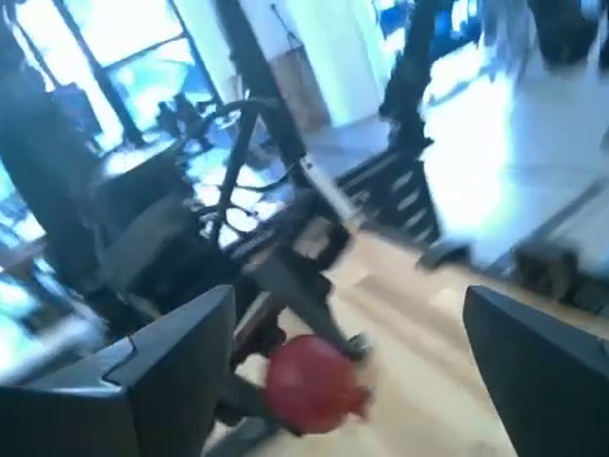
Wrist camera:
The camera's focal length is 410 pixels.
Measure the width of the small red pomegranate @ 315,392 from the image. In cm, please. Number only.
4.5

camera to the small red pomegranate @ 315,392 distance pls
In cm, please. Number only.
18.9

